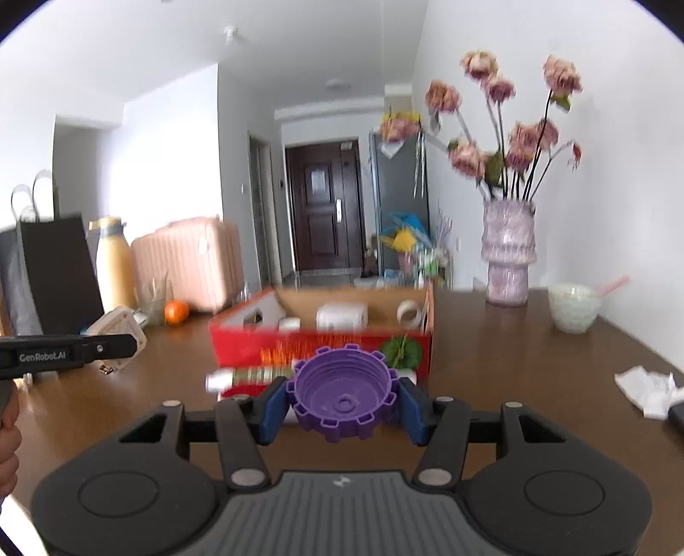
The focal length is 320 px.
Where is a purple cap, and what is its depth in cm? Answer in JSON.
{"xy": [340, 392], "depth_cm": 13.9}
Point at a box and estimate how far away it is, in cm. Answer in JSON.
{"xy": [246, 335], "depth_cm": 44.2}
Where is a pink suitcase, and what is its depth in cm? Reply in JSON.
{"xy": [198, 252], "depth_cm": 72.8}
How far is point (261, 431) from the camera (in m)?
0.09
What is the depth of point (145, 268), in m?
0.75
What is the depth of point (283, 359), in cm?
44.1
